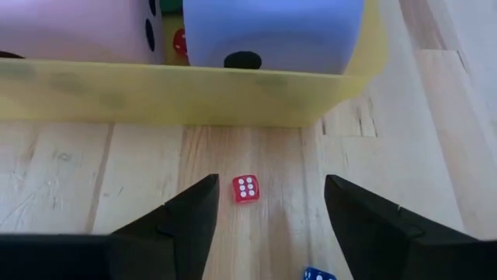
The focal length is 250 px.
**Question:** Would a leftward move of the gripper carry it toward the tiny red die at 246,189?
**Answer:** Yep

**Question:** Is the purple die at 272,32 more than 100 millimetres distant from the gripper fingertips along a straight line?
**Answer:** Nope

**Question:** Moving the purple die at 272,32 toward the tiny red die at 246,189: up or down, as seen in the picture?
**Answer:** Down

